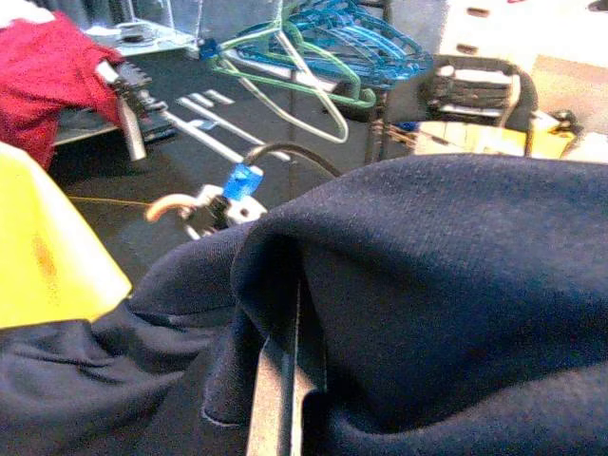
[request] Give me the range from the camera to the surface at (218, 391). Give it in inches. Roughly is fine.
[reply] Its depth is about 4 inches.
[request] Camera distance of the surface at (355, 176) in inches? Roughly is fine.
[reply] It's about 3 inches away.
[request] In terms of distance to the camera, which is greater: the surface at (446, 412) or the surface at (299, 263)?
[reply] The surface at (299, 263).
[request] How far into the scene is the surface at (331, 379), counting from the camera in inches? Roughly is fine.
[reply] The depth is 3 inches.
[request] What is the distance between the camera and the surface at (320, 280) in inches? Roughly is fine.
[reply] Somewhere near 3 inches.
